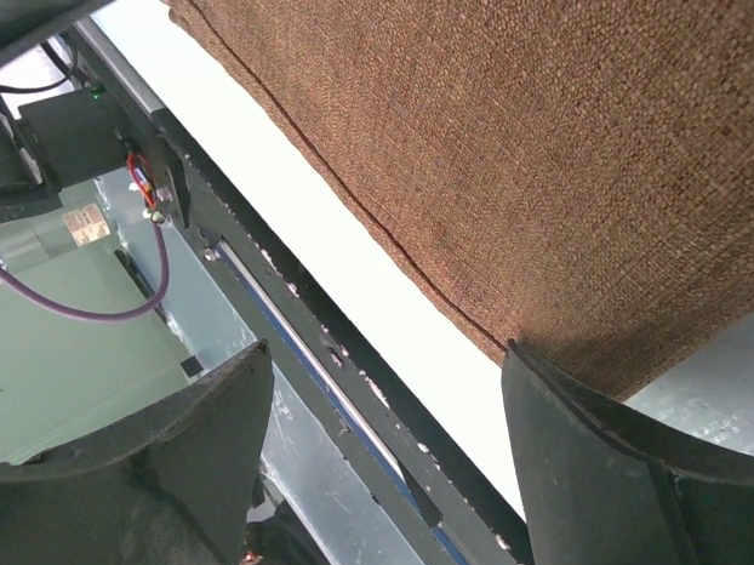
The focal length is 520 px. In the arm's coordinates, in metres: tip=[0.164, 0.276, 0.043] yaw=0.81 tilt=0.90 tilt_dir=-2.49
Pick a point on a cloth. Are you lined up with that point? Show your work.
Cloth: pixel (607, 163)
Where the gripper would land if lowered straight down: (456, 307)
Gap right in the picture ≈ 0.032 m
Gap up in the picture ≈ 0.064 m
Picture right, in the arm's axes = (cos(yaw), sin(yaw)) = (cos(0.81), sin(0.81)) = (0.689, 0.724)
Picture up, in the arm's axes = (-sin(yaw), cos(yaw)) = (-0.724, 0.689)
Move = gap right × picture right + gap up × picture up = 0.032 × (0.689, 0.724) + 0.064 × (-0.724, 0.689) = (-0.024, 0.067) m
Goal = tip + move = (0.164, 0.276) + (-0.024, 0.067) = (0.140, 0.343) m
Length of the move = √((-0.024)² + 0.067²) = 0.071 m
Lined up (within 0.02 m)? 0.071 ≥ 0.02, so no
